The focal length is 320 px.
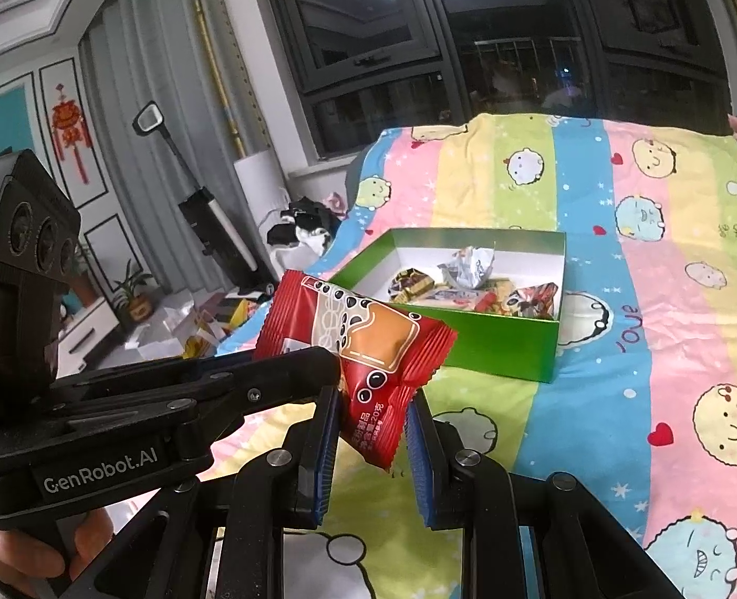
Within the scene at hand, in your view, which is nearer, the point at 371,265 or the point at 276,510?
the point at 276,510

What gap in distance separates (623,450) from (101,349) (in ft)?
7.647

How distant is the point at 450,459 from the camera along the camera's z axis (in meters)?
0.077

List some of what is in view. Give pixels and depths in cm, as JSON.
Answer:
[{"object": "vacuum", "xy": [205, 216], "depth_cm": 123.4}]

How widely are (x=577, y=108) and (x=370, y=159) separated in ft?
3.056

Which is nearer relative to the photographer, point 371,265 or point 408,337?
point 408,337

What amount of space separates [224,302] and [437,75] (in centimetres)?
141.9

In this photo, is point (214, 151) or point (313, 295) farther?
point (214, 151)

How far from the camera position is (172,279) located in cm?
205.1

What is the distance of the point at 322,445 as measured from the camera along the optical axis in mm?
84

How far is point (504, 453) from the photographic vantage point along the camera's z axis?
22.1 cm

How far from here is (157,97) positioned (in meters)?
1.212

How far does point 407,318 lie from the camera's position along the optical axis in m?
0.120

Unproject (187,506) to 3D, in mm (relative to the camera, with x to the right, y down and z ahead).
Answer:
(-41, 46, 53)

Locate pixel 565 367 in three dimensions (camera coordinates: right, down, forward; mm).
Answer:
(193, 65, 271)

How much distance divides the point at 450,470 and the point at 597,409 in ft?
0.775

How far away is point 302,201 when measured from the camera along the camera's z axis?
0.778 m

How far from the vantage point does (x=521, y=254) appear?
0.410 m
